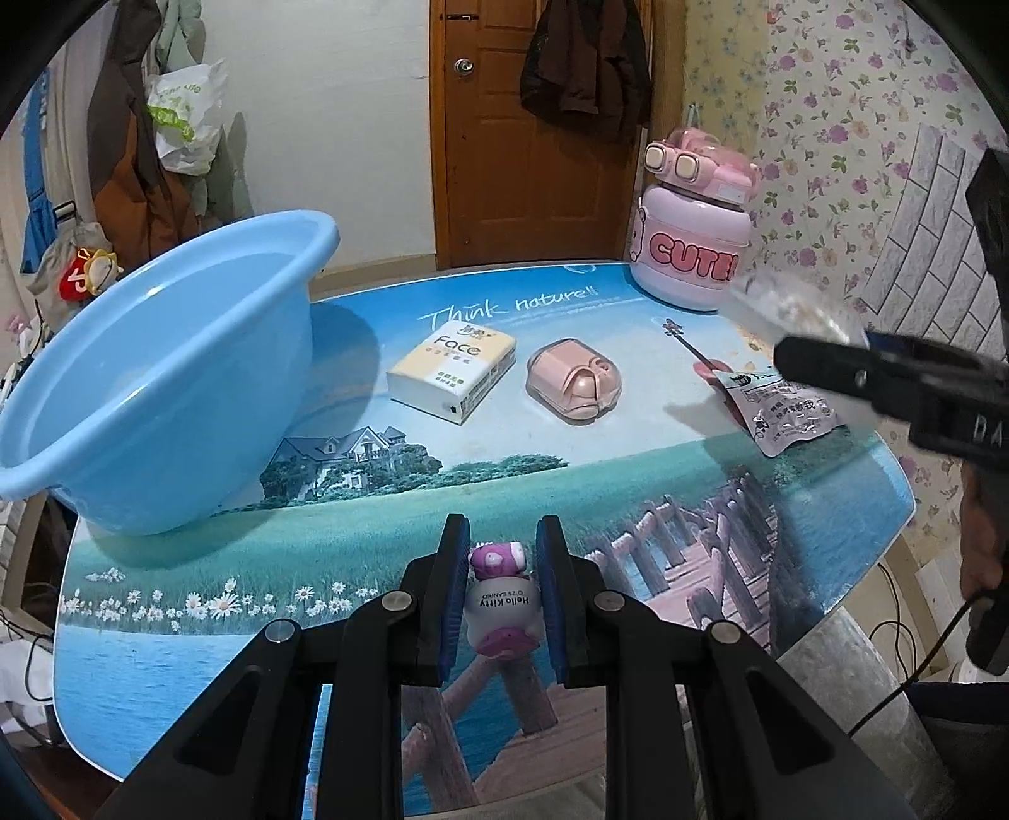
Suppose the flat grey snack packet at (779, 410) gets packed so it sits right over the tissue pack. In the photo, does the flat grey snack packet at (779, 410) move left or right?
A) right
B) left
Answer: B
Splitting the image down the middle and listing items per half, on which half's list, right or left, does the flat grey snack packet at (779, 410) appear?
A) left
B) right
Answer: B
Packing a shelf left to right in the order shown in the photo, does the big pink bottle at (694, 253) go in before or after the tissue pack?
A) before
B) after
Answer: B
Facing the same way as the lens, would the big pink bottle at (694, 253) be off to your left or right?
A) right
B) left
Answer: A
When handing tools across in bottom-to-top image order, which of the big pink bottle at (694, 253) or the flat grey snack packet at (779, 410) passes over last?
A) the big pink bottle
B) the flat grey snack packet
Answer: A
